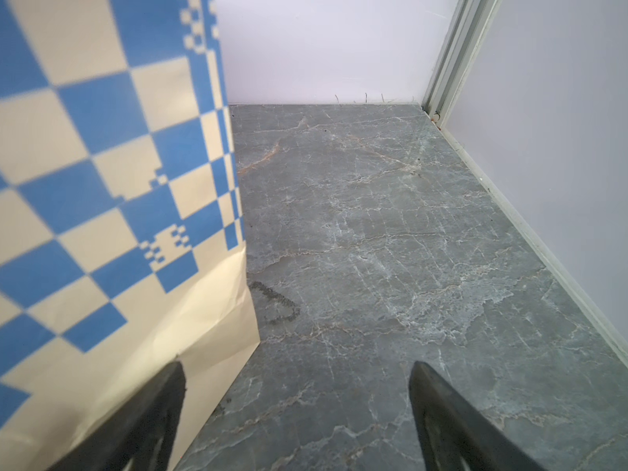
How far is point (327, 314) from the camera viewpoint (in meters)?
0.19

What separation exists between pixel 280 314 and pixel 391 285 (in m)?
0.09

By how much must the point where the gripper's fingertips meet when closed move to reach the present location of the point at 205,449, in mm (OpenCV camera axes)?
(-49, 56, 42)

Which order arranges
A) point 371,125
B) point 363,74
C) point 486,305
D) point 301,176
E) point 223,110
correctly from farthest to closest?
point 363,74, point 371,125, point 301,176, point 486,305, point 223,110

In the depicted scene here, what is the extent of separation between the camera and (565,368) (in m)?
0.18

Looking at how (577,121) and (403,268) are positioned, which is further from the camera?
(577,121)

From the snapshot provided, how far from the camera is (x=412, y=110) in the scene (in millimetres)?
392

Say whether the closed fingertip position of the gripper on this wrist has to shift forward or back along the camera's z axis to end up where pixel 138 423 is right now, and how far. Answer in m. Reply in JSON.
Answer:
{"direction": "back", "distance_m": 0.029}

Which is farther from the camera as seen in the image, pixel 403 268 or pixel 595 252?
pixel 595 252

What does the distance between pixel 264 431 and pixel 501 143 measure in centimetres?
39.0

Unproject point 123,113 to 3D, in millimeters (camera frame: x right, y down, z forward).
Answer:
(-36, -22, 47)

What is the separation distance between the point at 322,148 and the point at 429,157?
127 millimetres

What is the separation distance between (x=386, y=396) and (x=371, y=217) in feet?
0.45

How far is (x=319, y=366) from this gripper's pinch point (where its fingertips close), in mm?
78

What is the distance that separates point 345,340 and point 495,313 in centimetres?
11.3

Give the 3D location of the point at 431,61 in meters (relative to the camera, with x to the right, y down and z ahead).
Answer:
(0.177, -0.249, 0.410)

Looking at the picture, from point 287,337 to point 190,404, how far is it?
0.07m

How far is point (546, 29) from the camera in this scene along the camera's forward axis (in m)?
0.29

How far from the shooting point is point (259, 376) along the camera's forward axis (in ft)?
0.53

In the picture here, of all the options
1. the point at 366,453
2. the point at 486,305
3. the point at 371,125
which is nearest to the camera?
the point at 366,453

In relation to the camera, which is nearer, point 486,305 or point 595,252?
point 486,305

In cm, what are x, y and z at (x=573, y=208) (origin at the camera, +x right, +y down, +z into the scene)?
(25.2, -2.5, 27.7)

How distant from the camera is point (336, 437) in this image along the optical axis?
14.7cm

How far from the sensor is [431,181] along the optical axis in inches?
11.51

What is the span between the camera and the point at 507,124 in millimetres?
338

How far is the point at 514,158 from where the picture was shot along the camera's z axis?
332mm

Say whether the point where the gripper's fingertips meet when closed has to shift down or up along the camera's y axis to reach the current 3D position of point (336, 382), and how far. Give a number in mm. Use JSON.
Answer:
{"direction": "down", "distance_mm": 35}
